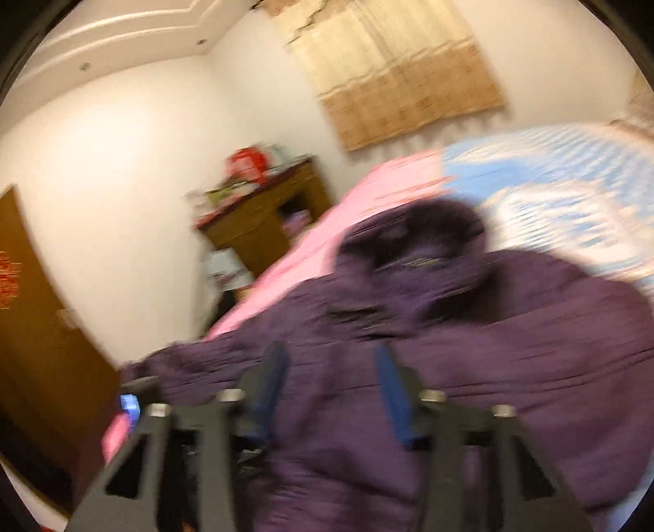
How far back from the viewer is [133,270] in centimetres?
128.7

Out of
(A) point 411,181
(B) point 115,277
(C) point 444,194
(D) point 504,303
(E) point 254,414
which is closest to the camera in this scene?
(E) point 254,414

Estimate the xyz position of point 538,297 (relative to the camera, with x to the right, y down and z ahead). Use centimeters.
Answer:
(17.3, 1.4, 15.1)

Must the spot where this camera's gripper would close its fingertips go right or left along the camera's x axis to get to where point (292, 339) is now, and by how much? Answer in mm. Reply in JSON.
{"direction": "left", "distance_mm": 42}

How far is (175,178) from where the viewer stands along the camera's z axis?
1535 millimetres

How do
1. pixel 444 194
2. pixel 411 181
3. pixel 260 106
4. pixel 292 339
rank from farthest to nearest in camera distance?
1. pixel 260 106
2. pixel 411 181
3. pixel 444 194
4. pixel 292 339

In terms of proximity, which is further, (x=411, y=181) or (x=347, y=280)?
(x=411, y=181)

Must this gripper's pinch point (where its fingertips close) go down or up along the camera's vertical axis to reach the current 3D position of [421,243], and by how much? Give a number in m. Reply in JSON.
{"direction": "up", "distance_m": 0.084}

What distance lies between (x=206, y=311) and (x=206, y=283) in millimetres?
214

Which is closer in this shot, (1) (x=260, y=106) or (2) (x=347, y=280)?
(2) (x=347, y=280)

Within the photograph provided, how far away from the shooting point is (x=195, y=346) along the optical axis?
1.067ft

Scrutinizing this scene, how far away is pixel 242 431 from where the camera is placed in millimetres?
71

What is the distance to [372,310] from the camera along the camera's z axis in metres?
0.246

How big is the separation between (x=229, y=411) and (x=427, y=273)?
0.802 ft

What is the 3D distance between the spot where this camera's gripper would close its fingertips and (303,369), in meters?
0.098

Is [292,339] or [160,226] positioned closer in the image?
[292,339]

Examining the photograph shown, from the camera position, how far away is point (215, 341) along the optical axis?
32.6 cm

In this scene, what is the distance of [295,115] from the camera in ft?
6.186

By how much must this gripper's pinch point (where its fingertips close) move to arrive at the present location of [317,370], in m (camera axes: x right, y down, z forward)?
(-0.010, 0.039, 0.073)

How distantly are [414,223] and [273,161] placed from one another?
2082mm

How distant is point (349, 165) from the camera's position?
6.640 ft

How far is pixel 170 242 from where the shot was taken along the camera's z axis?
4.990 ft

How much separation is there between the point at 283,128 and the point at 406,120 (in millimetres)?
1160

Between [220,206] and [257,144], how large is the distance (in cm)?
87.2

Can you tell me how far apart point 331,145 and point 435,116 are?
940mm

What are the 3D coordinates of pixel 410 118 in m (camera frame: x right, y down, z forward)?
(0.596, -1.180, 1.466)

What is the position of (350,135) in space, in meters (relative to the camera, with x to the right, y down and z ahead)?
(0.184, -1.173, 1.779)
